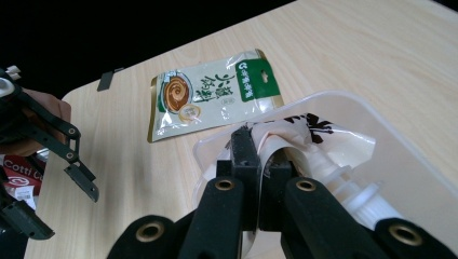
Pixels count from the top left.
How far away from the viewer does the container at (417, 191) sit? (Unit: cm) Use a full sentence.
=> From the viewpoint of this photo, the container at (417, 191) is 13.6 cm away.
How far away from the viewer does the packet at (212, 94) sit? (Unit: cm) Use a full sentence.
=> From the viewpoint of this photo, the packet at (212, 94) is 32.0 cm away.
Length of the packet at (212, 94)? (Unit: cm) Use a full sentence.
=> Judging from the image, the packet at (212, 94) is about 17.6 cm long.
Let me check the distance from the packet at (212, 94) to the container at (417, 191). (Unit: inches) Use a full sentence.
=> Going straight from the packet at (212, 94) to the container at (417, 191) covers 9.5 in.
